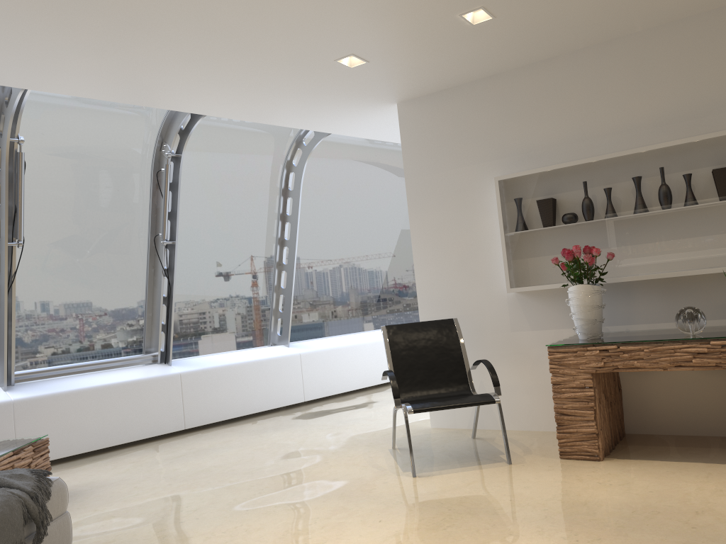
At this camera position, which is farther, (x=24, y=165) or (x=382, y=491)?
(x=24, y=165)

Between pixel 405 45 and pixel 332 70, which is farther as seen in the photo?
pixel 332 70

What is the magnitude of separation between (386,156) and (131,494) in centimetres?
542

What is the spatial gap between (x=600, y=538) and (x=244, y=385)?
472 cm

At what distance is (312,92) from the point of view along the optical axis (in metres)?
5.13

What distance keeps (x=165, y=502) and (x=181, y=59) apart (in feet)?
9.58

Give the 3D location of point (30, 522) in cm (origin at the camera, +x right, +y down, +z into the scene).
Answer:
(-149, 113, 283)

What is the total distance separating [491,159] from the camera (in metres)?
5.16

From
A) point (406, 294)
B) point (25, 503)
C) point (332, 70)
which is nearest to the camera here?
point (25, 503)

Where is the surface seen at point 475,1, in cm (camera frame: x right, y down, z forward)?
(68, -164, 381)

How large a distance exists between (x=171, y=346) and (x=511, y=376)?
11.4 ft

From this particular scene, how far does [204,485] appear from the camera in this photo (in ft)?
14.3

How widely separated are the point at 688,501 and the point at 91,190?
214 inches

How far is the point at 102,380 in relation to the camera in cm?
597

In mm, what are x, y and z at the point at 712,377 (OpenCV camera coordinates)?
(2396, 723, 4315)

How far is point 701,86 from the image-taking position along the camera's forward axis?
14.2 feet

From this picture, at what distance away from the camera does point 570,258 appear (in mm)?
4243

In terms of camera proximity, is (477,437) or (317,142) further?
(317,142)

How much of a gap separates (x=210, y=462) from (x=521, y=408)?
2529 mm

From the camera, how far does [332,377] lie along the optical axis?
776 cm

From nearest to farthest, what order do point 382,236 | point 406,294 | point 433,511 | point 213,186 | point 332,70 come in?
point 433,511 → point 332,70 → point 213,186 → point 382,236 → point 406,294

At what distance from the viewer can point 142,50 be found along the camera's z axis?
13.2ft

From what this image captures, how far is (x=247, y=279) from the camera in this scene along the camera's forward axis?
7396mm
